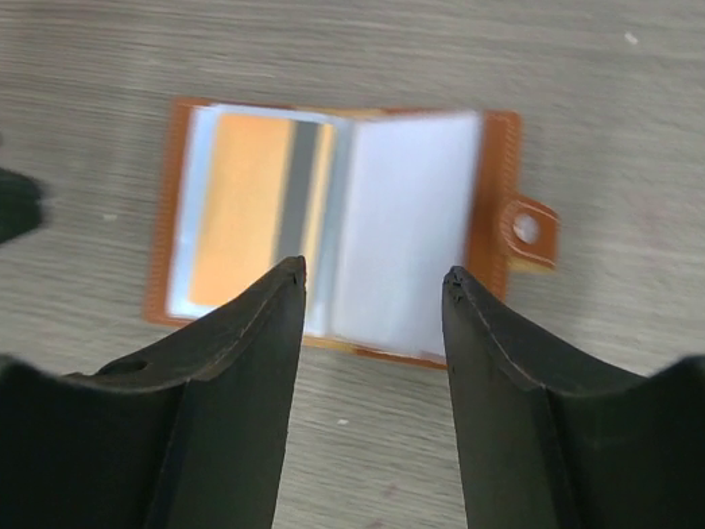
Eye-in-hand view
Relative to the jaws, the side-to-side position of the tan credit card is five centimetres left.
Along the gripper's pointing direction, the tan credit card lies ahead of the fingertips by six centimetres.
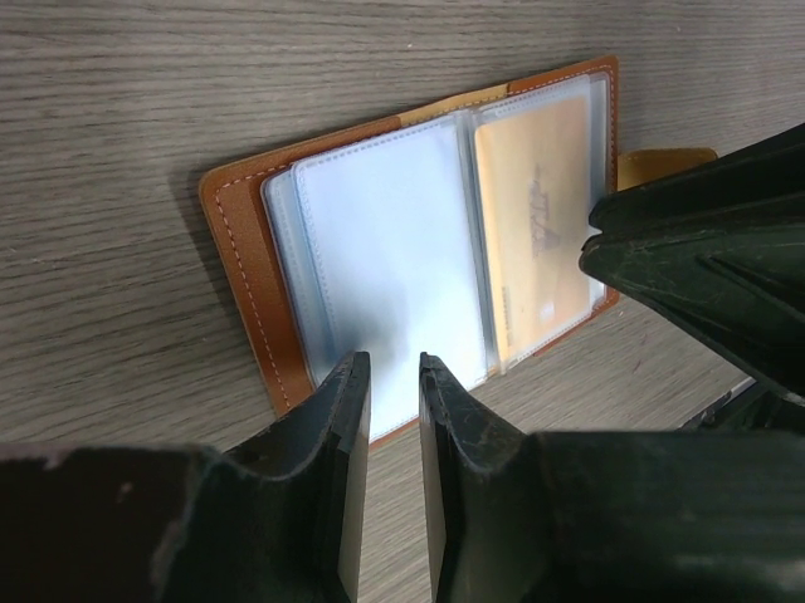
Relative to the jaws, the side-to-side position of the tan credit card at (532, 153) is five centimetres right.
Along the gripper's pointing direction, the tan credit card lies ahead of the fingertips by seven centimetres.
